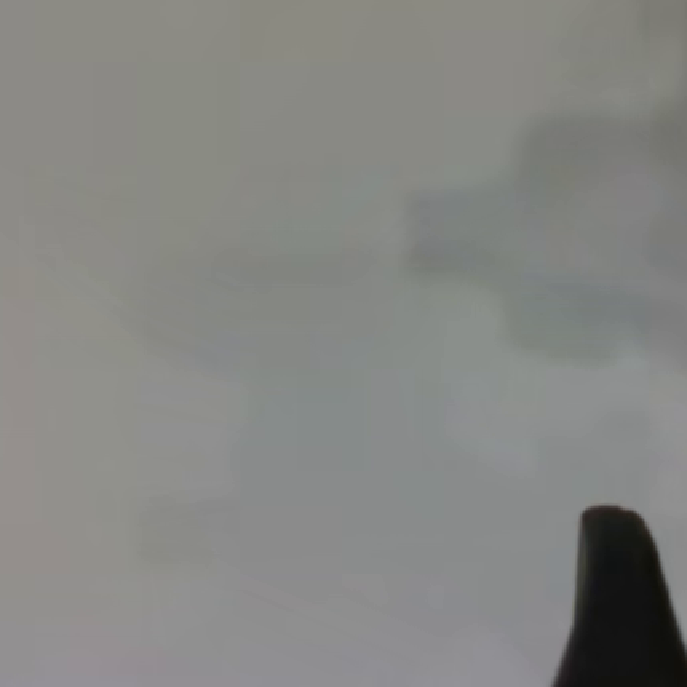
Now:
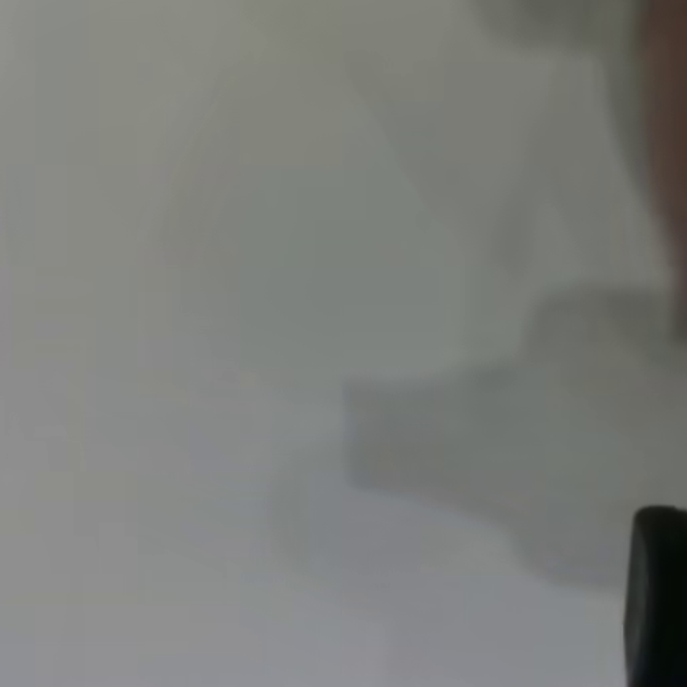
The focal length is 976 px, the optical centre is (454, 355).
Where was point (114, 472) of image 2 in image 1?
[211, 17]
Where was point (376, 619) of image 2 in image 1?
[393, 229]
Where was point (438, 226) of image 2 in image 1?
out of view
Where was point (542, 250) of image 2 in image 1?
out of view
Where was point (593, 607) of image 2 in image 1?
[580, 270]
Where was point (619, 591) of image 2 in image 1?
[606, 262]
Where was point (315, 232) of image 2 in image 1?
out of view
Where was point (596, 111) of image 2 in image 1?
out of view
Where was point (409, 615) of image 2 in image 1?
[423, 235]
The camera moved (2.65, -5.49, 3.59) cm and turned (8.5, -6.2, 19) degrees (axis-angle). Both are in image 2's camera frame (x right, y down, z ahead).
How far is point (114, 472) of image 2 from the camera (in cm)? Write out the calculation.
Match in image 1: (211, 17)
Lens distortion: small
With the camera's turn undone = (211, 17) rotated by (-8.5, 6.2, -19) degrees = (257, 250)
Parallax in y = 250 - 472 = -222 px
Pixels from centre = 250 - 355 = -105 px
Depth = (focal length * move down - pixels from centre * move ahead) / parallax = (976 * (-5.49) - (-105) * 3.59) / (-222) = (-5358.24 - (-376.95)) / (-222) = -4981.29 / (-222) = 22.4 cm
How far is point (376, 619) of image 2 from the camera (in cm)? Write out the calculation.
Match in image 1: (393, 229)
Lens distortion: small
With the camera's turn undone = (393, 229) rotated by (-8.5, 6.2, -19) degrees = (483, 381)
Parallax in y = 381 - 619 = -238 px
Pixels from centre = 381 - 355 = 26 px
Depth = (focal length * move down - pixels from centre * move ahead) / parallax = (976 * (-5.49) - 26 * 3.59) / (-238) = (-5358.24 - 93.34) / (-238) = -5451.58 / (-238) = 22.9 cm
